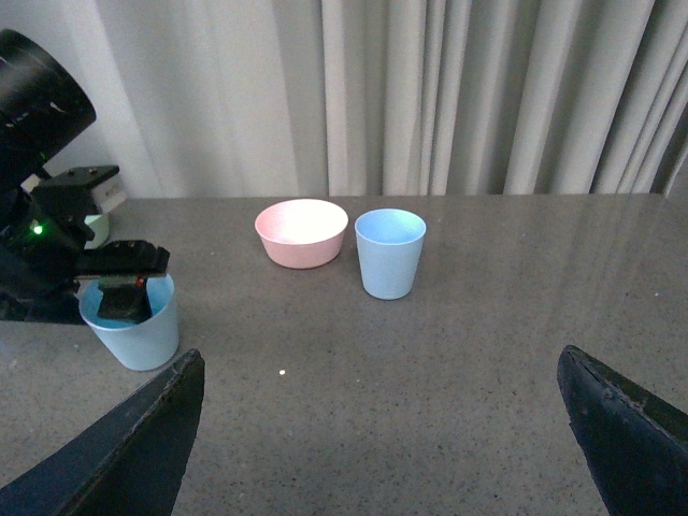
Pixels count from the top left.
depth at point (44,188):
279 millimetres
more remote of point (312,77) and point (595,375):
point (312,77)
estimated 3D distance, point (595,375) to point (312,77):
623 millimetres
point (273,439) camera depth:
344 millimetres
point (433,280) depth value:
524 millimetres
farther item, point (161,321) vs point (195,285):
point (195,285)
